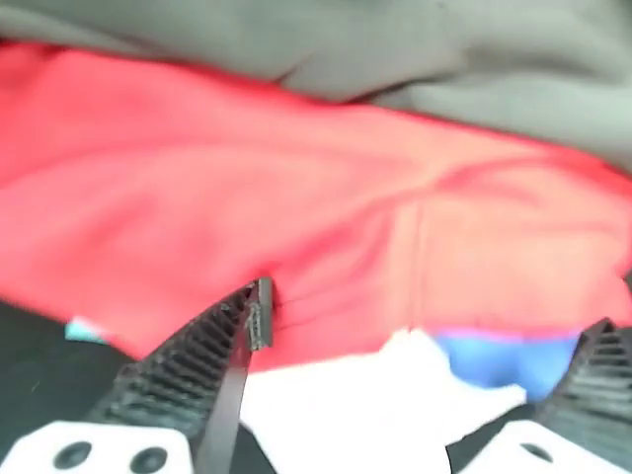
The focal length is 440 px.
Q: How far off is pixel (167, 350) from whoever took this picture? Use millimetres.
A: Maybe 96 millimetres.
Q: Assess if pixel (213, 344) is at a larger distance from the camera than pixel (80, 441).
A: yes
Q: From where this photo was taken, how far away is pixel (179, 412)? Use millimetres.
A: Roughly 84 millimetres.
